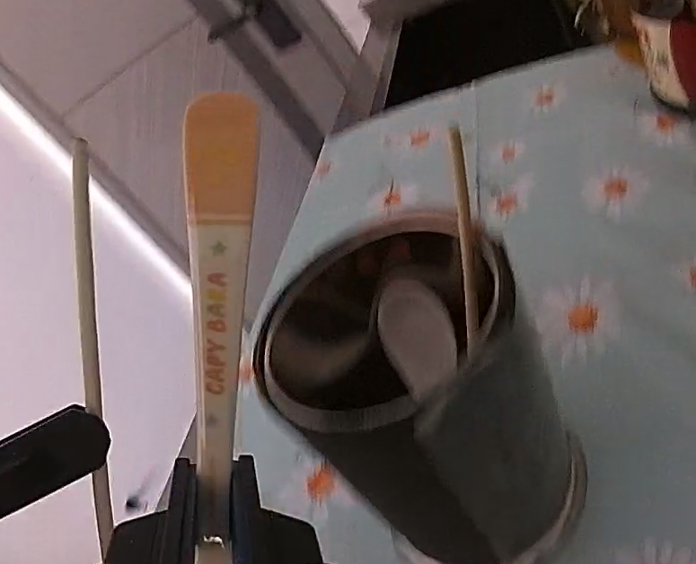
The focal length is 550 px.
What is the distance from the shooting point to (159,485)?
63.05 inches

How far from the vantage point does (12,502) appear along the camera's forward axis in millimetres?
117

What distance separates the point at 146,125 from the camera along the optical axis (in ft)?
4.625

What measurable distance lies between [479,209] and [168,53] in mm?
1050

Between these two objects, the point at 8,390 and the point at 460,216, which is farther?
the point at 8,390

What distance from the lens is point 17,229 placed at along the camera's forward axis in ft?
4.448

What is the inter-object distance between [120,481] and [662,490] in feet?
5.268

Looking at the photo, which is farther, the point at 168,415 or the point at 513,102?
the point at 168,415

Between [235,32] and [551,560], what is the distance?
1213 mm

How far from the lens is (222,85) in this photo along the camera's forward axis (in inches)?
50.53

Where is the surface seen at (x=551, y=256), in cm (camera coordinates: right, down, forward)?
(15.7, -2.2, 40.1)

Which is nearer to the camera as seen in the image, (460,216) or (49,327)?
(460,216)

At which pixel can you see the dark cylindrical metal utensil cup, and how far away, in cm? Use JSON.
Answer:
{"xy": [431, 410], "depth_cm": 16.3}

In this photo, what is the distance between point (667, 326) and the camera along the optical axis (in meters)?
0.308

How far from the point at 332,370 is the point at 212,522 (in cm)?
14.4

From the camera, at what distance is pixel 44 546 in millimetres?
1224

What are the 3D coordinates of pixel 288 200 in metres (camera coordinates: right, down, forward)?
(-0.161, -0.228, 1.529)

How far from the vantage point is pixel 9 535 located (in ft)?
3.747

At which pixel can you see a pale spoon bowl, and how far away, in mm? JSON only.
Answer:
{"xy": [413, 320], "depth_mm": 249}
